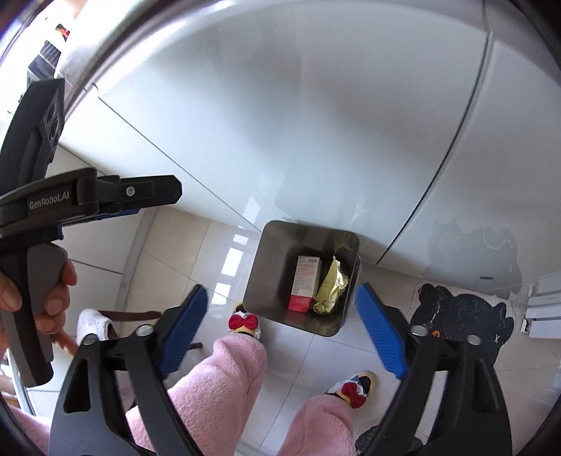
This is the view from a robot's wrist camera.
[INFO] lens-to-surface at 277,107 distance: 150 mm
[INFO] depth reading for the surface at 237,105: 161 mm
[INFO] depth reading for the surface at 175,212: 1052 mm
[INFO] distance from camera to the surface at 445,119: 93 mm
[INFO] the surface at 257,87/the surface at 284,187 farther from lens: The surface at 284,187
